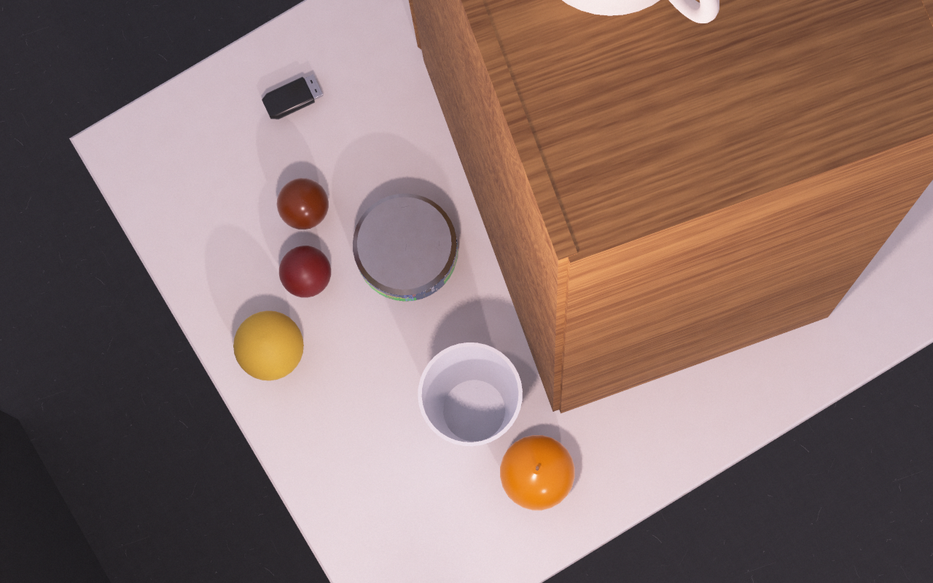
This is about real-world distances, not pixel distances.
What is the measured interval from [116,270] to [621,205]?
1564mm

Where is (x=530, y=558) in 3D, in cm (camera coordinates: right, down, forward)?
(5.1, 21.5, 169.8)

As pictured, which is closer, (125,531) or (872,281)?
(872,281)

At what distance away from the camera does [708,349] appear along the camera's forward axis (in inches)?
65.20

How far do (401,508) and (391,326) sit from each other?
0.493ft

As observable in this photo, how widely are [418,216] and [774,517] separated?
951mm

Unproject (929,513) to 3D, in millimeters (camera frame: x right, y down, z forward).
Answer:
(551, 264, 2506)

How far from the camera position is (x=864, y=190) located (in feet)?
3.989

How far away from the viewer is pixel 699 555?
250.6 centimetres

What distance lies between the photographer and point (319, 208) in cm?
172.2

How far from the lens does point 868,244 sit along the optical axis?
4.660 feet

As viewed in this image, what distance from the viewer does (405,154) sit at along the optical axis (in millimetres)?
1764

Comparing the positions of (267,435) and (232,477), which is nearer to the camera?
(267,435)

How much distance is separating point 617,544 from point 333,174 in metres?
0.898

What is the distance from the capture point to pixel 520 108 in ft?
3.712

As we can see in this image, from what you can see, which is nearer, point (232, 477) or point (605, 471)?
point (605, 471)

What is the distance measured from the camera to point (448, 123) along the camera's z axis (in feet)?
5.695
